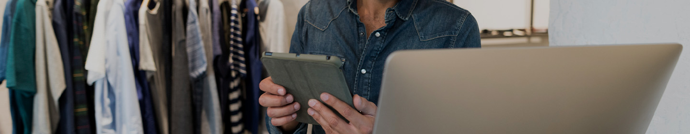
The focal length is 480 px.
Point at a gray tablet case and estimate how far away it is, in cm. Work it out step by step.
Pixel: (307, 79)
Edge pixels: (261, 57), (351, 98)
Apparent size = √((351 − 261)² + (98 − 57)²) = 99 px
Physical size ≈ 23.0 cm
Distance = focal length × physical size / apparent size = 480 × 23.0 / 99 = 111.5 cm
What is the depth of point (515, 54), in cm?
80.2
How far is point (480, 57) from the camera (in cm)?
78.6
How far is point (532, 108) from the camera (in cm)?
88.9
